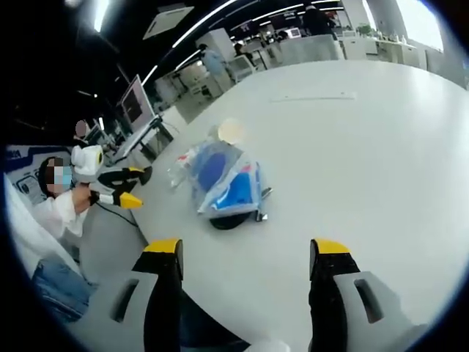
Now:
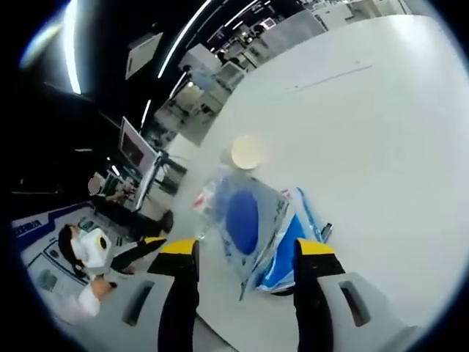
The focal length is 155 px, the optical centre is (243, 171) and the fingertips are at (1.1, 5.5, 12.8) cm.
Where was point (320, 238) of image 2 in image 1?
[260, 194]
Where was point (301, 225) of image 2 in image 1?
[250, 180]
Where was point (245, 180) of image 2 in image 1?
[223, 146]
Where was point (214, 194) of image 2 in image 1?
[196, 155]
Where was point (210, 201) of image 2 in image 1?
[191, 159]
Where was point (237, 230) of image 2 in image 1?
[206, 178]
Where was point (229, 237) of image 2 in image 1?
[198, 185]
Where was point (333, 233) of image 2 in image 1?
[271, 194]
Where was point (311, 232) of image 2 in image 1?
[255, 186]
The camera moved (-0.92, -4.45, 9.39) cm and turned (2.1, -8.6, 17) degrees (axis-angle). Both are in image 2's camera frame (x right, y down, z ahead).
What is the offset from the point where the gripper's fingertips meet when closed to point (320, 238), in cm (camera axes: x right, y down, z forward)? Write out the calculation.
Match in image 1: (260, 194)
Lens distortion: too large to triangulate
Depth ≈ 13.8 cm
Right of the camera ≈ 8.1 cm
Down from the camera ≈ 7.1 cm
From the fingertips = (right, down, depth) − fingertips = (8.1, 7.1, 13.8) − (1.1, 5.5, 12.8) = (7.0, 1.6, 1.0) cm
Between the fingers? no
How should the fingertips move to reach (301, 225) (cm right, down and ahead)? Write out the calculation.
Match in image 1: (250, 180)
Lens distortion: too large to triangulate
Depth ≈ 15.5 cm
Right of the camera ≈ 6.4 cm
Down from the camera ≈ 6.0 cm
From the fingertips = (right, down, depth) − fingertips = (6.4, 6.0, 15.5) − (1.1, 5.5, 12.8) = (5.3, 0.5, 2.7) cm
Between the fingers? no
